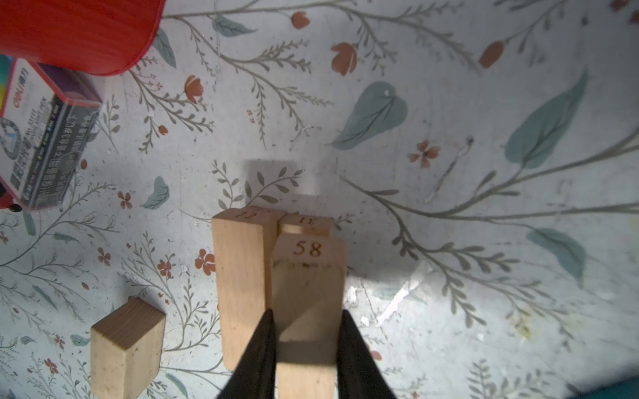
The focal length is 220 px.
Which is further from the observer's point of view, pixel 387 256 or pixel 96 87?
pixel 96 87

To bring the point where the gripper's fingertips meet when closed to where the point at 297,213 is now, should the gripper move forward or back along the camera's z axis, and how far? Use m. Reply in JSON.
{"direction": "forward", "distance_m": 0.020}

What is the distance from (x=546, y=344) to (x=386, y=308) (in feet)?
0.21

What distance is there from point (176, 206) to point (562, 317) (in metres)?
0.19

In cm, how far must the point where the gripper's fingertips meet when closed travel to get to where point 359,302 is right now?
3.5

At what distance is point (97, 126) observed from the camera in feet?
0.46

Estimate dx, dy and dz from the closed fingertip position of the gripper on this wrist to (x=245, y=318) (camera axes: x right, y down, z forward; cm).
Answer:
(-2.7, 0.2, 0.7)

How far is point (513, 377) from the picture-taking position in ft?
0.33

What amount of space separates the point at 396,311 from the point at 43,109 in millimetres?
216

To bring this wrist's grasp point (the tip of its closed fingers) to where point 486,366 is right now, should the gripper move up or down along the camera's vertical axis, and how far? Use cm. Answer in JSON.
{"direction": "down", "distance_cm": 2.4}

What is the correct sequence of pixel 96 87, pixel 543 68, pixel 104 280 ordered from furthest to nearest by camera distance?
pixel 104 280
pixel 96 87
pixel 543 68

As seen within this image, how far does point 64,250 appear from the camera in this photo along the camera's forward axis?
0.18 meters

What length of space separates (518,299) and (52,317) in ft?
1.17

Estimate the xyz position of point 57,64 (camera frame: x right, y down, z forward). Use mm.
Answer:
(-122, -60, 109)

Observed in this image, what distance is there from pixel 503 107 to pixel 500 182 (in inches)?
1.02

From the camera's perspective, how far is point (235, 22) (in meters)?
0.10

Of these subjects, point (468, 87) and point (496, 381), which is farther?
point (496, 381)

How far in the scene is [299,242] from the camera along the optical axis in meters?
0.08

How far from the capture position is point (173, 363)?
0.17 meters

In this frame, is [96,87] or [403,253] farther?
[96,87]

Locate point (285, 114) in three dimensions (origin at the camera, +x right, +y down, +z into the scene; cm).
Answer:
(-1.1, -3.5, 10.5)

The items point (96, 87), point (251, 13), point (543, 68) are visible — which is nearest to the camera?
point (543, 68)

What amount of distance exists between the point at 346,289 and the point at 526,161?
0.296ft

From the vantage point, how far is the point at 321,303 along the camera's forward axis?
0.07 metres

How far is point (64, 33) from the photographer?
3.62 inches

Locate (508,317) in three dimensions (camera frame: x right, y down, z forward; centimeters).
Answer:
(8.7, 5.0, 9.7)

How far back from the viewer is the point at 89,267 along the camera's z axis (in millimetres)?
176
